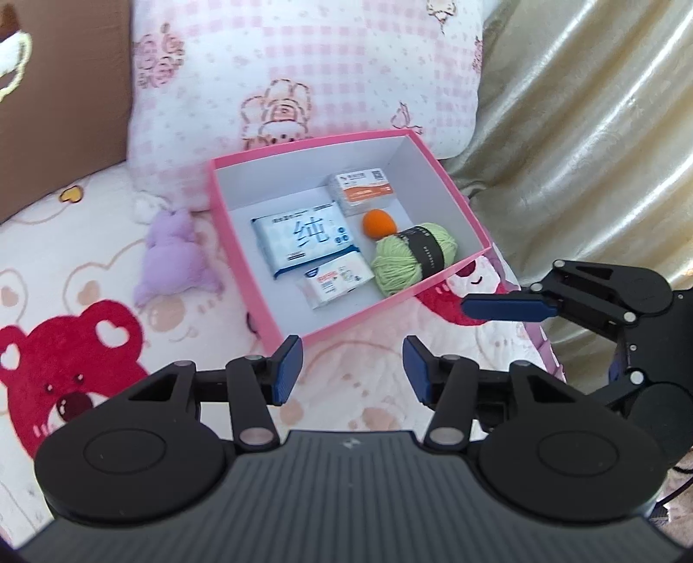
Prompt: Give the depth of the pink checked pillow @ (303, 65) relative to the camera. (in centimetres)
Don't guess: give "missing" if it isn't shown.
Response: 35.5 cm.

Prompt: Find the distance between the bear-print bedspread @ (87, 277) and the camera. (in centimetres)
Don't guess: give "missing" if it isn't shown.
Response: 29.7 cm.

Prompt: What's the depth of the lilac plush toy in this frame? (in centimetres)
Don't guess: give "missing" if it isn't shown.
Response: 32.2 cm.

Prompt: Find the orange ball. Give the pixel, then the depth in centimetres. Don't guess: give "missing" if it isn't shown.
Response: (378, 223), 43.1 cm

